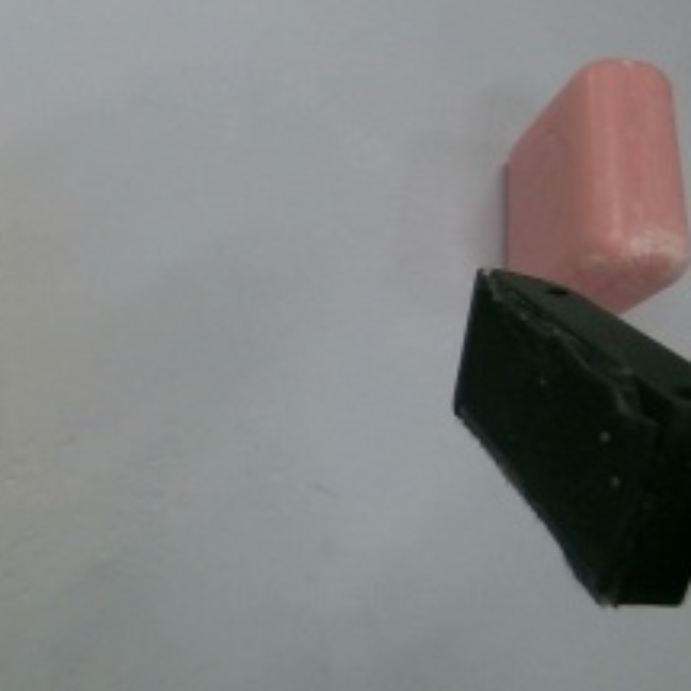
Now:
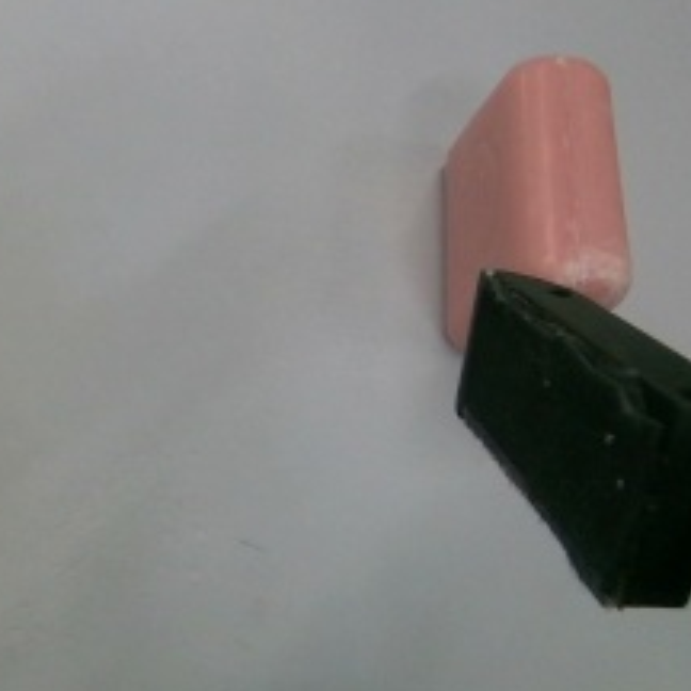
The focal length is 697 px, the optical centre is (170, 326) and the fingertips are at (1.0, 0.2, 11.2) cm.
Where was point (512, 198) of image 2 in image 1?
[579, 182]
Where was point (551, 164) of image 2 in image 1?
[617, 152]
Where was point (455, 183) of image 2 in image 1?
[518, 176]
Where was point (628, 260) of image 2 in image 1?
[688, 239]
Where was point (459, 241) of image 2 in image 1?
[521, 227]
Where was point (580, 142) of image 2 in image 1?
[644, 133]
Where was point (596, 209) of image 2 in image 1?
[659, 192]
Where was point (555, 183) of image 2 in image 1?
[620, 168]
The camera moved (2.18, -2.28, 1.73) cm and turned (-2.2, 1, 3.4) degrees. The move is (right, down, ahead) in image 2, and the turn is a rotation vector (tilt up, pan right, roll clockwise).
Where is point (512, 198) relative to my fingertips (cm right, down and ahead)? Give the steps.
In image 1: (579, 182)
Lens distortion: small
Corrected for the turn = (579, 182) rotated by (2.2, -1, -3.4) degrees = (557, 132)
Disparity in y = 132 - 198 = -66 px
Pixels from centre = 132 - 326 = -194 px
Depth = (focal length * move down - pixels from centre * move ahead) / disparity = (697 * (-2.28) - (-194) * 1.73) / (-66) = (-1589.16 - (-335.62)) / (-66) = -1253.54 / (-66) = 19.0 cm
Right of the camera = (x - centre x) * depth / focal length = (512 - 170) * 19.0 / 697 = 9.3 cm
Down from the camera = (y - centre y) * depth / focal length = (198 - 326) * 19.0 / 697 = -3.5 cm
From the fingertips = (right, down, depth) - fingertips = (9.3, -3.5, 19.0) - (1.0, 0.2, 11.2) = (8.3, -3.7, 7.8) cm
Between the fingers? no
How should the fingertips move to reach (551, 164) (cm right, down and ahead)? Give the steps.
In image 1: (617, 152)
Lens distortion: small
Corrected for the turn = (617, 152) rotated by (2.2, -1, -3.4) degrees = (593, 99)
Disparity in y = 99 - 164 = -65 px
Pixels from centre = 99 - 326 = -227 px
Depth = (focal length * move down - pixels from centre * move ahead) / disparity = (697 * (-2.28) - (-227) * 1.73) / (-65) = (-1589.16 - (-392.71)) / (-65) = -1196.45 / (-65) = 18.4 cm
Right of the camera = (x - centre x) * depth / focal length = (551 - 170) * 18.4 / 697 = 10.1 cm
Down from the camera = (y - centre y) * depth / focal length = (164 - 326) * 18.4 / 697 = -4.3 cm
From the fingertips = (right, down, depth) - fingertips = (10.1, -4.3, 18.4) - (1.0, 0.2, 11.2) = (9.1, -4.5, 7.2) cm
Between the fingers? no
